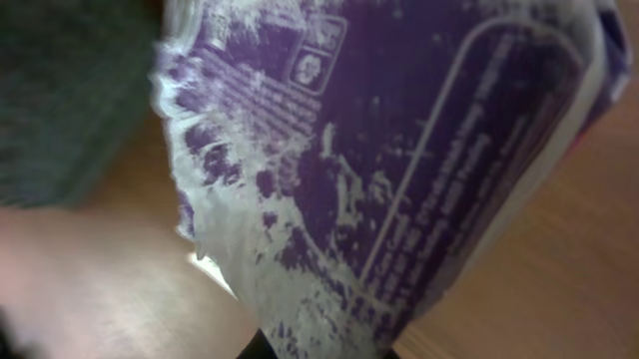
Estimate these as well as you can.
> Estimate how far from the lens pixel <51, 191> is. No need to be exact.
48 cm
> Depth estimate for pixel <54, 162>, please. No need to be exact.
46 cm
> Find the real distance, not the image one, between pixel <37, 317> and pixel <183, 300>. No need to be exact.
27 cm
> What's the depth to pixel <183, 300>? No need to be exact.
39 cm
> For this image, determine the depth of pixel <499, 338>. No need to be exact.
26 cm
> the depth at pixel <73, 108>? No need to be exact.
44 cm
> How far does the camera sit from pixel <37, 317>? No need to be exact.
47 cm
> What's the z-distance of pixel <84, 247> from the camera? No need to be exact.
49 cm
